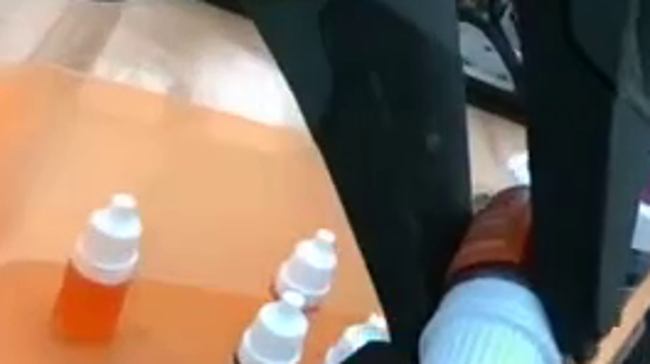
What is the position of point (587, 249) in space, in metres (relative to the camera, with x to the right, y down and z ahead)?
(0.031, 0.008, 0.092)

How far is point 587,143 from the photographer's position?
0.089 m

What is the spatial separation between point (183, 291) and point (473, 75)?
0.325 meters

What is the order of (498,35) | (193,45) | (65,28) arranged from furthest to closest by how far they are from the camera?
(498,35), (193,45), (65,28)

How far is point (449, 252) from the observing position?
109mm

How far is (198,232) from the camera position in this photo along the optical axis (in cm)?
28.8

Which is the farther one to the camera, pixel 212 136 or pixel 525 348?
pixel 212 136

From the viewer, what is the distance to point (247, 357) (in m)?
0.234

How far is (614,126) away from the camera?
88 millimetres

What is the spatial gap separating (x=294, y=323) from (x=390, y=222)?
0.436 feet

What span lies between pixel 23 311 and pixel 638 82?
218 millimetres

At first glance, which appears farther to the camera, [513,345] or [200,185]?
[200,185]

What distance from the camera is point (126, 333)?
0.266 m

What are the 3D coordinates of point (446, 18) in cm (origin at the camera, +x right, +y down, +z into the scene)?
(1.9, -2.6, 12.5)

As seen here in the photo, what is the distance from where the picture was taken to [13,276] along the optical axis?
0.271 metres

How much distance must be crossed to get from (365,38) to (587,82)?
0.103 ft

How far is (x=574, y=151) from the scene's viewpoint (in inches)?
3.54

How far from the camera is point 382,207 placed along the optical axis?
0.349ft

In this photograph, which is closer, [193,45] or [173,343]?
[173,343]

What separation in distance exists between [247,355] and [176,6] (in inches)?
12.97

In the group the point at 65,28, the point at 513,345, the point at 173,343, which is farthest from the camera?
the point at 65,28

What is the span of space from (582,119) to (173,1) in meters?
0.461

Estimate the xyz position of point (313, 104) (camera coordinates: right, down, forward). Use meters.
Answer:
(-0.001, -0.010, 0.107)
